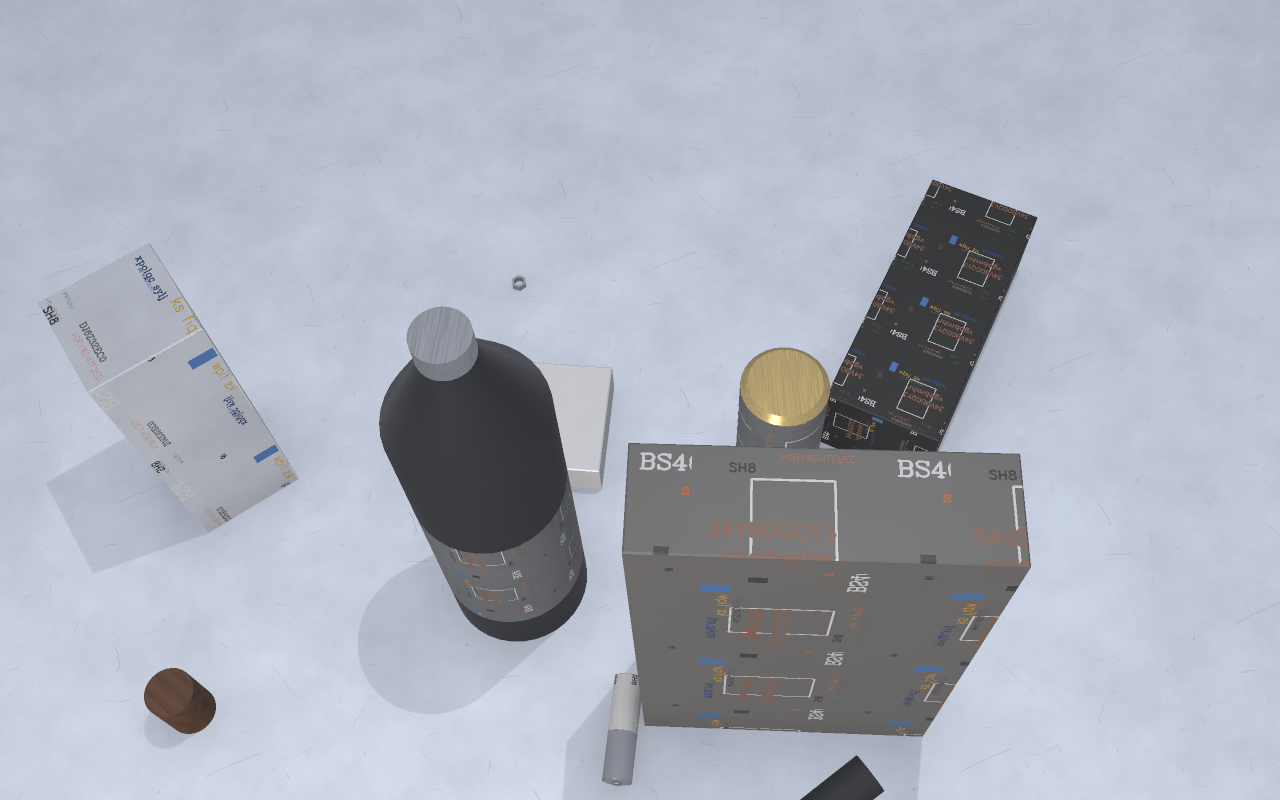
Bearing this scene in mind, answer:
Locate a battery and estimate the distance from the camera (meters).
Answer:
(622, 730), 0.794 meters

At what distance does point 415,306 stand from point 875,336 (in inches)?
13.28

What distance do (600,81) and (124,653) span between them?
56.0 cm

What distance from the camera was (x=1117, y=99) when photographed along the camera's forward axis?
1.03m

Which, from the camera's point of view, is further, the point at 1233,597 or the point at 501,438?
the point at 1233,597

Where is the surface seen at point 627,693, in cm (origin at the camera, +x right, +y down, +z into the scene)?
(-0.8, 18.0, 80.5)

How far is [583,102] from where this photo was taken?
3.442 ft

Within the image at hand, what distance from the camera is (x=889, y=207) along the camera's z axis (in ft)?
3.25

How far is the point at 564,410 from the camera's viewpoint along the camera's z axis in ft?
2.90

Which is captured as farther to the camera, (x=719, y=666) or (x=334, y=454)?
(x=334, y=454)

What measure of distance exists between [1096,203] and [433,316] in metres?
0.60

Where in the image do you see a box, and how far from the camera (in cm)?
[815, 581], 57.2 cm

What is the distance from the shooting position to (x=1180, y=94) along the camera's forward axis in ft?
3.38

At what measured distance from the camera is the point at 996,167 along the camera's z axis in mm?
1004

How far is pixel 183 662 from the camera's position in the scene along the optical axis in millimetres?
843

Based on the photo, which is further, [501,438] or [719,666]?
[719,666]

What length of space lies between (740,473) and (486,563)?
0.20 meters

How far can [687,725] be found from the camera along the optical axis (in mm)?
807

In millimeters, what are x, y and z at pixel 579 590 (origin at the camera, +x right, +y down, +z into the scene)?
(-39, 122, 837)
